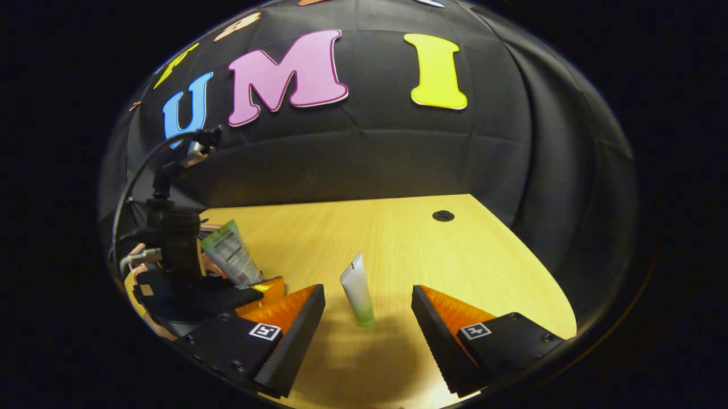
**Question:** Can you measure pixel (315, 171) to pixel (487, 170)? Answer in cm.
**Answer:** I get 53 cm.

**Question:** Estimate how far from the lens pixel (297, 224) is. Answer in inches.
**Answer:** The depth is 18 in.

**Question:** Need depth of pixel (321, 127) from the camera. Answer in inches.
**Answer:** I'd estimate 17 in.

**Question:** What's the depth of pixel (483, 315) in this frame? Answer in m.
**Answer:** That's 0.07 m.

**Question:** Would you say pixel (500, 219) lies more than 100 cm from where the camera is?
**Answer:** no

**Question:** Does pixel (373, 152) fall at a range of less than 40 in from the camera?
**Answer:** yes

